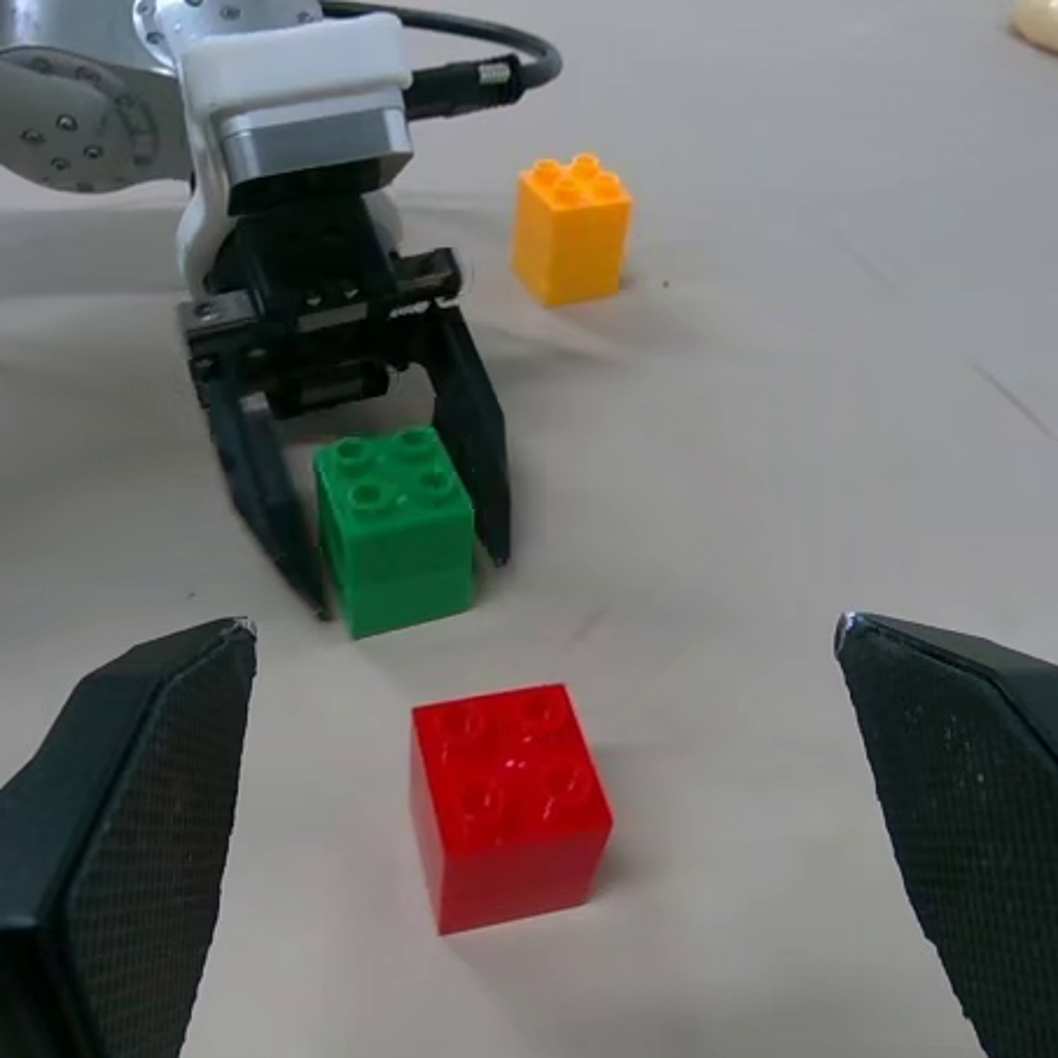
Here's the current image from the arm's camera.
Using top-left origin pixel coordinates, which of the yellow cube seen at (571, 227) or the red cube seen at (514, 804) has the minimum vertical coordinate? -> The yellow cube.
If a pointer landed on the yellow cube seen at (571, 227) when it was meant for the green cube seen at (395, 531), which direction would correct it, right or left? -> Left.
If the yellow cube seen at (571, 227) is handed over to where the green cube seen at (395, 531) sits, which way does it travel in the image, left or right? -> Left.
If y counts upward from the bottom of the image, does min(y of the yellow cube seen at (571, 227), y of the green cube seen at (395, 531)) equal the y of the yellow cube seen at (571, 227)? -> No.
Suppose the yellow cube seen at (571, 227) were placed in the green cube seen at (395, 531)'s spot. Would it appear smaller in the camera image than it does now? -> No.
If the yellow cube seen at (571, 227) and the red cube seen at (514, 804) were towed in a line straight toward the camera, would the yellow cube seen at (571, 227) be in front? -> No.
